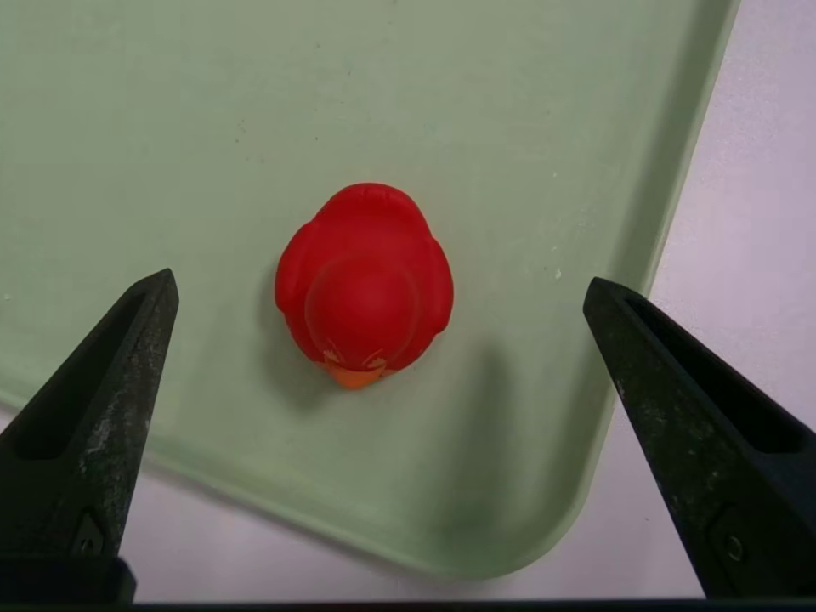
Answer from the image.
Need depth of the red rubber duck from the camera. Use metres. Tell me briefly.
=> 0.120 m or so.
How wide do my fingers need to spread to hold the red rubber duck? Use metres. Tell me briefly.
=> Something like 0.045 m.
